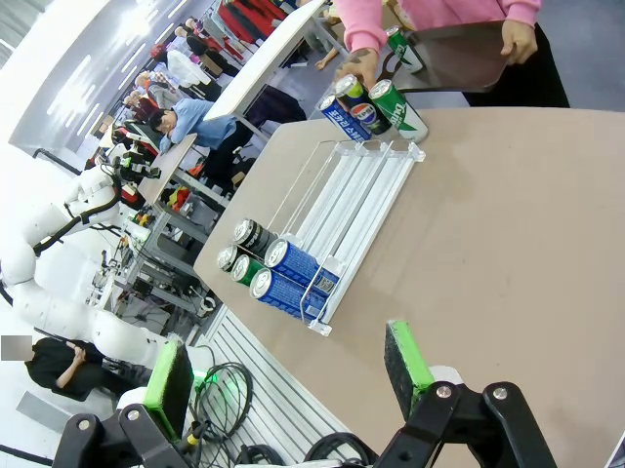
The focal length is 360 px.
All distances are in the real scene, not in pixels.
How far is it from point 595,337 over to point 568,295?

around 6.4 cm

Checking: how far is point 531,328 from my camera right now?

around 36.8 cm

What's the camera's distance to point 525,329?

around 37.3 cm

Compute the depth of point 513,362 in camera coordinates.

around 36.7 cm

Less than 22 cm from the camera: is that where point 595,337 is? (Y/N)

N

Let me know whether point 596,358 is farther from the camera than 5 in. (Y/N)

Y

